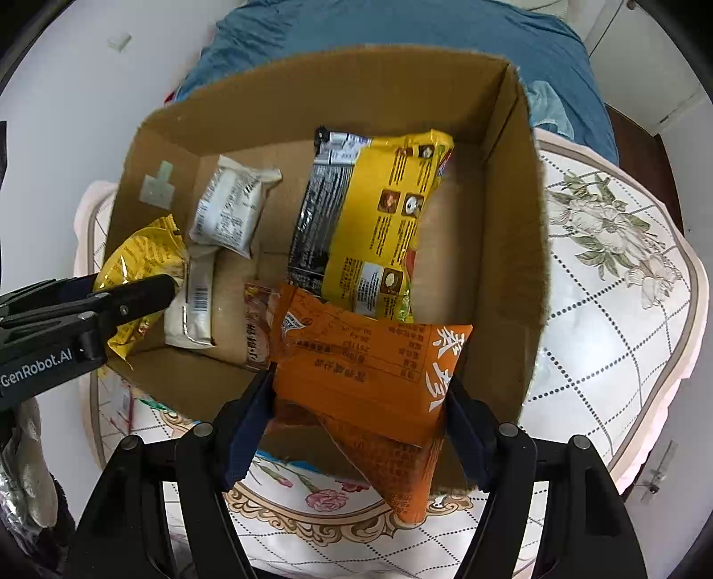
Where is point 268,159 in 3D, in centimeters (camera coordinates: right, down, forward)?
(-9.0, -14.7, 25.0)

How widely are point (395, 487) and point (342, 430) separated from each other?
0.111ft

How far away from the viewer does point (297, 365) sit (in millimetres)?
102

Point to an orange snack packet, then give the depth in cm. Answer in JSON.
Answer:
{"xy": [370, 370], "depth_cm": 9.6}

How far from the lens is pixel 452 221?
0.208m

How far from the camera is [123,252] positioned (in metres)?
0.114

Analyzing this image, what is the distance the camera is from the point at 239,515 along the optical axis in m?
0.242

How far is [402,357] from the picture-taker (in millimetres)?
95

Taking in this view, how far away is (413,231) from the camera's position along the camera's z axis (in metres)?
0.178

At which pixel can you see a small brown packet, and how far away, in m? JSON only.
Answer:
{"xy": [256, 330], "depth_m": 0.238}

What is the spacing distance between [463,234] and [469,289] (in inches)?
1.76

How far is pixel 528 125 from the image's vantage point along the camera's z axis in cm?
9.8

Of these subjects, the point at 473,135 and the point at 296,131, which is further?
the point at 296,131

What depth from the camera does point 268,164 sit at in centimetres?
24.9

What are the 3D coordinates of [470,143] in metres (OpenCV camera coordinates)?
(0.101, -0.139, 0.199)

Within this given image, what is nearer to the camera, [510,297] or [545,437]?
[510,297]

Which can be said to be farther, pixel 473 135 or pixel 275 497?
pixel 275 497

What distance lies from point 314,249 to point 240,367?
147mm

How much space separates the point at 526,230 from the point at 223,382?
251mm
